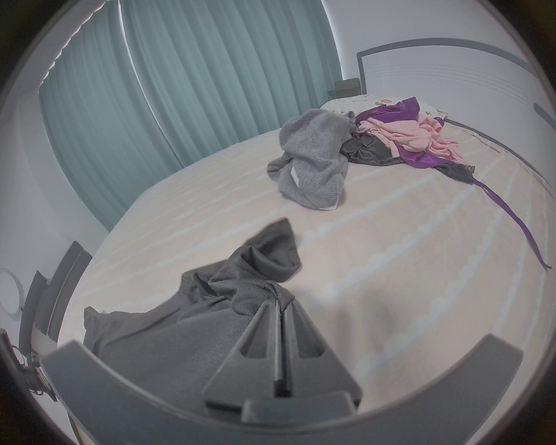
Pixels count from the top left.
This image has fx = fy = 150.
Does the gap between the lens and the spot at pixel (157, 328) exceed 10 centimeters? (Y/N)

Y

If you stretched a string from the spot at pixel (201, 214) straight to the spot at pixel (237, 141), how long would it be? Give it in cm.

117.5

Which sits in front relative to the camera, the spot at pixel (201, 214) or the spot at pixel (391, 242)?

spot at pixel (391, 242)

Can you see whether the spot at pixel (304, 273) or the spot at pixel (237, 141) is farther from the camera?

spot at pixel (237, 141)

The spot at pixel (170, 174) is how far from the camera? Give it in cm.

127.0

